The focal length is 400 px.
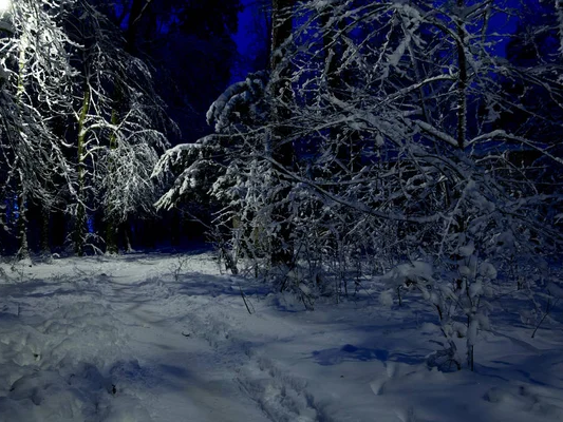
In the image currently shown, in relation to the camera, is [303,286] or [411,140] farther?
[303,286]

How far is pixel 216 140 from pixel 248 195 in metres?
4.06

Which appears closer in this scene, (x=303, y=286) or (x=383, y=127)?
(x=383, y=127)

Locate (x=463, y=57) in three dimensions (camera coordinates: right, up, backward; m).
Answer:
(1.68, 1.43, -3.79)

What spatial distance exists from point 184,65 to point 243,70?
498cm

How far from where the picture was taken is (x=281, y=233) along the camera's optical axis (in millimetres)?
7567

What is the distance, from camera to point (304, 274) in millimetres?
6798

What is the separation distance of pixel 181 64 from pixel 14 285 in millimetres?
17141

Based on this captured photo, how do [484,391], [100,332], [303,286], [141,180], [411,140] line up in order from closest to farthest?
[484,391] < [411,140] < [100,332] < [303,286] < [141,180]

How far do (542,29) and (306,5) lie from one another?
2301 millimetres

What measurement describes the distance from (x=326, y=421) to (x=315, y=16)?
3.48 meters

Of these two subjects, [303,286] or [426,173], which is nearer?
[426,173]

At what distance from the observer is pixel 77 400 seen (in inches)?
115

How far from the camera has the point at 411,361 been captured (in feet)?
11.9

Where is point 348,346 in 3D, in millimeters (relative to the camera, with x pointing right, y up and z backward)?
(678, -1389, -4138)

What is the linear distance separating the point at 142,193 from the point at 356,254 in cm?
1315

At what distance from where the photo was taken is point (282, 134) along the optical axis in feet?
25.3

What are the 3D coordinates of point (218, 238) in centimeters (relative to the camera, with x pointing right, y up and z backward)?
(-135, -59, -850)

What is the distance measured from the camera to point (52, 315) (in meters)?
4.81

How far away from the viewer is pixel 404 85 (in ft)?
14.7

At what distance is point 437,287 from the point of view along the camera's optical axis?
3197 mm

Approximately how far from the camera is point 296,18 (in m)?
4.45

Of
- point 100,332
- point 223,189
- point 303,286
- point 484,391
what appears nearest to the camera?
point 484,391
